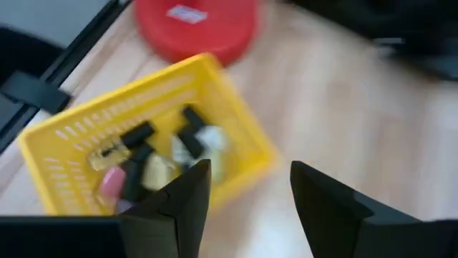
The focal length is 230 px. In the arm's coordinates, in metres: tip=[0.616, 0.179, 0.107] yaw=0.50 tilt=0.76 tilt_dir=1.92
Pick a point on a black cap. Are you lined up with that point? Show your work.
Black cap: pixel (134, 136)
Going straight down, the gripper lands at: (232, 187)
Offset right in the picture ≈ -0.081 m
Offset up in the picture ≈ 0.046 m
Picture right, in the arm's axes = (cos(yaw), sin(yaw)) = (cos(0.50), sin(0.50)) = (0.878, 0.479)
Picture up, in the arm's axes = (-sin(yaw), cos(yaw)) = (-0.479, 0.878)
Move = offset right · picture right + offset up · picture up = -0.081 · (0.878, 0.479) + 0.046 · (-0.479, 0.878) = (-0.093, 0.002) m
New position = tip + move = (0.616, 0.179) + (-0.093, 0.002) = (0.523, 0.181) m
Length of the move = √((-0.093)² + 0.002²) = 0.093 m
Lined up (within 0.02 m)? 0.093 ≥ 0.02, so no
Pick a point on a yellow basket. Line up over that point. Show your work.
Yellow basket: pixel (58, 142)
Going straight down, the gripper lands at: (232, 187)
Offset right in the picture ≈ -0.130 m
Offset up in the picture ≈ 0.031 m
Picture right, in the arm's axes = (cos(yaw), sin(yaw)) = (cos(0.50), sin(0.50)) = (0.878, 0.479)
Picture up, in the arm's axes = (-sin(yaw), cos(yaw)) = (-0.479, 0.878)
Move = offset right · picture right + offset up · picture up = -0.130 · (0.878, 0.479) + 0.031 · (-0.479, 0.878) = (-0.129, -0.035) m
New position = tip + move = (0.616, 0.179) + (-0.129, -0.035) = (0.487, 0.144) m
Length of the move = √((-0.129)² + (-0.035)²) = 0.134 m
Already lined up (within 0.02 m)? 0.134 ≥ 0.02, so no
